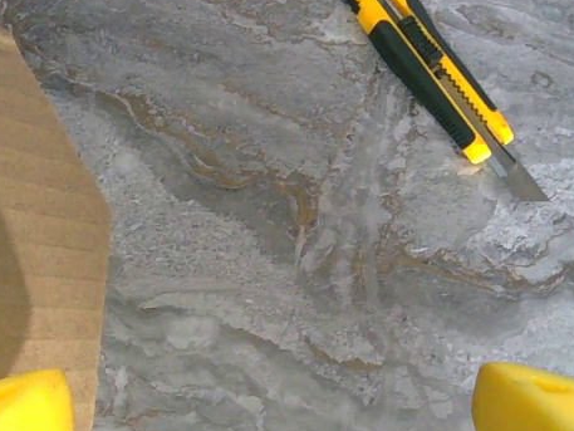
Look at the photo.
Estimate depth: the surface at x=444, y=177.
27.9 cm
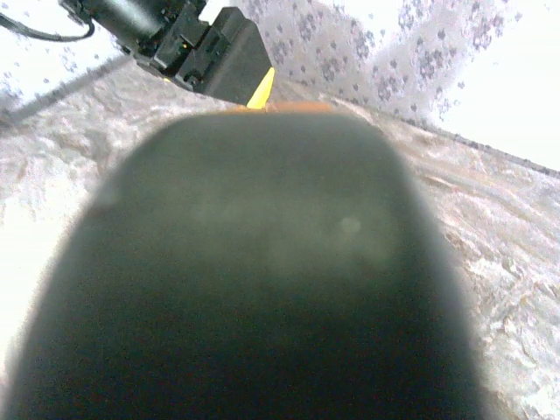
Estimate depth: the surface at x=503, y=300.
40.3 cm
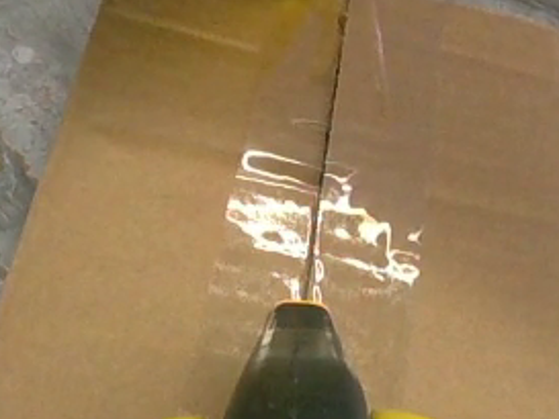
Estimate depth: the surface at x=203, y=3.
21.2 cm
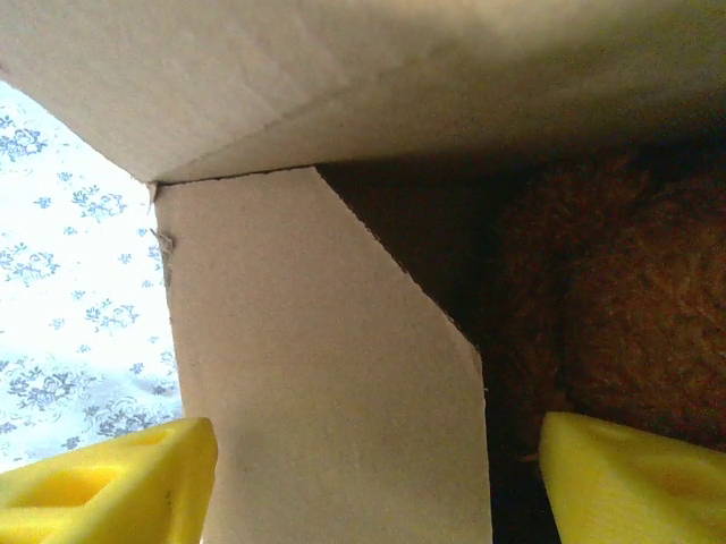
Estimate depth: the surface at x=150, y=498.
6.8 cm
